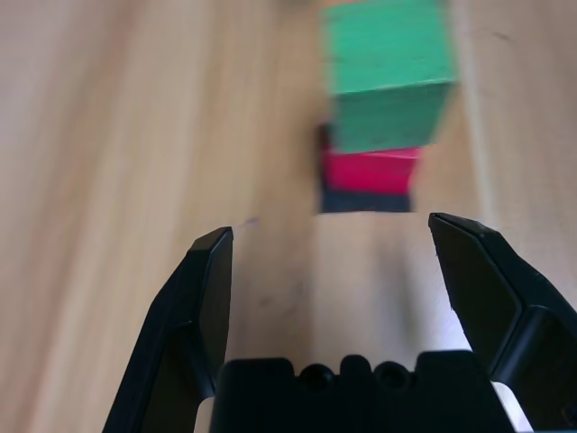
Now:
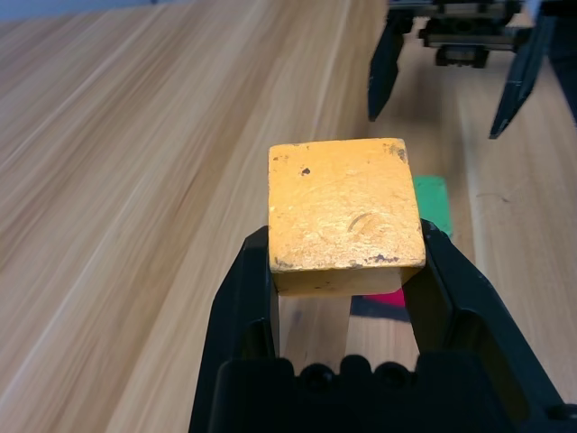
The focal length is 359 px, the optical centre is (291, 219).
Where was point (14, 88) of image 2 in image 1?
out of view
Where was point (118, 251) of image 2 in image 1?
[21, 175]
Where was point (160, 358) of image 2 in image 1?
[99, 301]
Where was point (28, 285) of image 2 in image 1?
out of view
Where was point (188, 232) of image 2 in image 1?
[108, 138]
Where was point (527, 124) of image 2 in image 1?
out of view
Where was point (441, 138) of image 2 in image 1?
out of view
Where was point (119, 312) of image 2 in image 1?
[38, 252]
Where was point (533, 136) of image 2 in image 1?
out of view
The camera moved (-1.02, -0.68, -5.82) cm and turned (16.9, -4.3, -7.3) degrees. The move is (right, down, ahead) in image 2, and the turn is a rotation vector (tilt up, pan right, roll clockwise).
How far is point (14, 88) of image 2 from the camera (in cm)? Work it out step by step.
In image 1: out of view, so can't triangulate
Depth ≈ 53.1 cm
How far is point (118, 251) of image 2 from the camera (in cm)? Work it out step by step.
In image 1: (21, 175)
Lens distortion: small
Corrected for the turn = (21, 175) rotated by (-16.9, 4.3, 7.3) degrees = (63, 250)
Parallax in x = 63 - 118 = -55 px
Pixels from centre = 63 - 291 = -228 px
Depth = (focal length × move right - pixels from centre × move ahead) / parallax = (359 × (-1.02) - (-228) × (-5.82)) / (-55) = (-366.18 - 1326.96) / (-55) = -1693.14 / (-55) = 30.8 cm
